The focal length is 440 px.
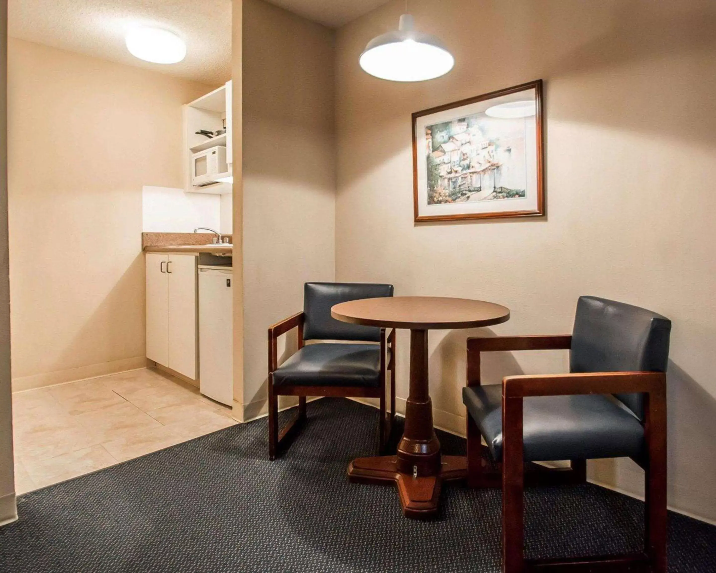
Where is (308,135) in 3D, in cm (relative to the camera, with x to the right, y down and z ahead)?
(-33, -100, 293)

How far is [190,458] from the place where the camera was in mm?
2166

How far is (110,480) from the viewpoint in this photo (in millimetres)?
1970

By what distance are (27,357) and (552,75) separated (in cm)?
378

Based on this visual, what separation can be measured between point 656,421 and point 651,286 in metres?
0.63

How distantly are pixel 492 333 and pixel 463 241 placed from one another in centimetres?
51

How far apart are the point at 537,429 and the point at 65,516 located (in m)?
1.78

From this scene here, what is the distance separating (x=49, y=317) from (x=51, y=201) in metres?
0.86

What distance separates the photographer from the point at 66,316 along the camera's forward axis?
133 inches

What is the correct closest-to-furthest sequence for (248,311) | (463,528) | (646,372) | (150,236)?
(646,372) < (463,528) < (248,311) < (150,236)

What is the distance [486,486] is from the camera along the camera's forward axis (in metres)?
1.89

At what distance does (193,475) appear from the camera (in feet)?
6.59

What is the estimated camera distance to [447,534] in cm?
159

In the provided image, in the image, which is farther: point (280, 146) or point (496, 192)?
point (280, 146)

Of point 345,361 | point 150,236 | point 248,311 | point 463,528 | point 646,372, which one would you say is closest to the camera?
point 646,372

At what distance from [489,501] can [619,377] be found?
801 millimetres

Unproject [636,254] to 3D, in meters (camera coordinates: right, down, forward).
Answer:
(1.12, -0.13, 1.77)

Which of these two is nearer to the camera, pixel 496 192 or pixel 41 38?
pixel 496 192

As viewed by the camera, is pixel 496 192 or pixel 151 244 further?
pixel 151 244

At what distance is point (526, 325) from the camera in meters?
2.14

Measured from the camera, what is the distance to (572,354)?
180 centimetres

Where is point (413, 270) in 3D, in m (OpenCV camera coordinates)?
(0.33, -0.09, 2.63)

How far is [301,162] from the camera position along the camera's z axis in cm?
289
